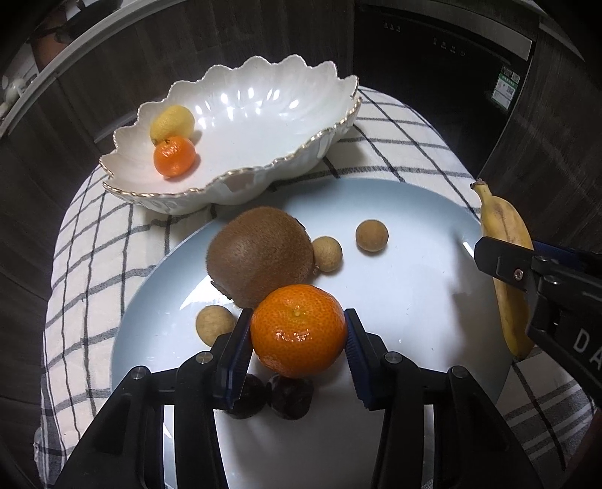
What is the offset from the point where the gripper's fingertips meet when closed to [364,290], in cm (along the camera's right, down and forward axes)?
(4.5, -1.1, 2.2)

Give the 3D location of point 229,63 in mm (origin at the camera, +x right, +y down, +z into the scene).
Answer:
(-223, -621, 532)

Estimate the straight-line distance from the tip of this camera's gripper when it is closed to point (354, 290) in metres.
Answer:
0.046

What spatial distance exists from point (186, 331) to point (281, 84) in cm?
32.0

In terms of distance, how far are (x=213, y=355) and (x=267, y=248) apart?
61mm

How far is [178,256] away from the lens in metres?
0.155

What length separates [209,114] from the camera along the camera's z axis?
0.886 ft

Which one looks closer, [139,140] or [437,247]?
[437,247]

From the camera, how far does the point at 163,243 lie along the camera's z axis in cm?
19.0

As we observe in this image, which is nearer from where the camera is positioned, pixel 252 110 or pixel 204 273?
pixel 204 273

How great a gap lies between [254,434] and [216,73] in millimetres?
421

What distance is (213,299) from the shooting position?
0.510ft

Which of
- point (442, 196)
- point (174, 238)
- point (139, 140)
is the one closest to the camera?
point (442, 196)

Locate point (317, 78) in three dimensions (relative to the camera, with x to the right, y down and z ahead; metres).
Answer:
(0.024, -0.222, 0.228)

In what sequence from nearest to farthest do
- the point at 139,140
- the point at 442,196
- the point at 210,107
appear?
the point at 442,196
the point at 139,140
the point at 210,107

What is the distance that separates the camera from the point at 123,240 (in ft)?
0.642

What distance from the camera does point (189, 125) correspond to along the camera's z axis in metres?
0.224

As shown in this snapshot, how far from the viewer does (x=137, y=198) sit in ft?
0.409

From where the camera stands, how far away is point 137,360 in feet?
0.411

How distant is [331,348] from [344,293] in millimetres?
65

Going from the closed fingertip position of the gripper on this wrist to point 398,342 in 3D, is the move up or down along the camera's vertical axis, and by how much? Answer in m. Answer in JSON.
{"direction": "down", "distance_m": 0.022}

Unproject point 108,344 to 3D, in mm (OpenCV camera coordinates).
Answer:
(-169, 79, 143)

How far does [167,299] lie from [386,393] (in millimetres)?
153

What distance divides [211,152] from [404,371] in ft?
0.876

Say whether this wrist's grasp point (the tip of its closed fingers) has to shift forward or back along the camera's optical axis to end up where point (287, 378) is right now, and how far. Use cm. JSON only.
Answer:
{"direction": "back", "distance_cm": 2.2}

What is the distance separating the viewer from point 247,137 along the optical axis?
0.791 ft

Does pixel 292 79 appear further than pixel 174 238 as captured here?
Yes
